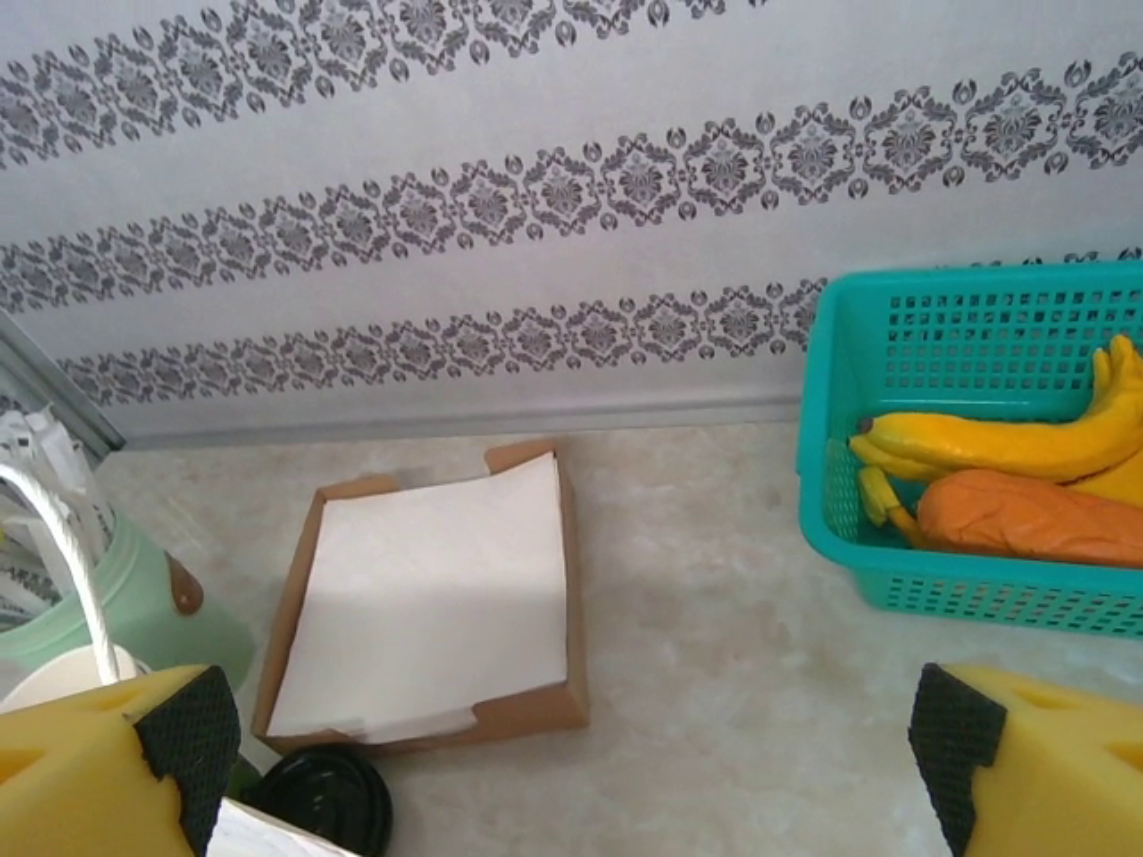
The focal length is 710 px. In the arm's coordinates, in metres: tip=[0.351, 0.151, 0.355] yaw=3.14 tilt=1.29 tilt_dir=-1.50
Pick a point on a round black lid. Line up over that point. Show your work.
Round black lid: pixel (320, 804)
Where the gripper would land: below the picture
Error right in the picture ≈ -0.238 m
Error up in the picture ≈ 0.118 m
Picture right, in the arm's axes = (cos(yaw), sin(yaw)) = (cos(3.14), sin(3.14)) = (-1.000, 0.002)
Picture up, in the arm's axes = (-sin(yaw), cos(yaw)) = (-0.002, -1.000)
Move = error right × picture right + error up × picture up = -0.238 × (-1.000, 0.002) + 0.118 × (-0.002, -1.000) = (0.238, -0.118) m
Goal = tip + move = (0.351, 0.151) + (0.238, -0.118) = (0.589, 0.033) m
Distance to move = √(0.238² + (-0.118)²) = 0.266 m
Already lined up (within 0.02 m)? 0.266 ≥ 0.02, so no
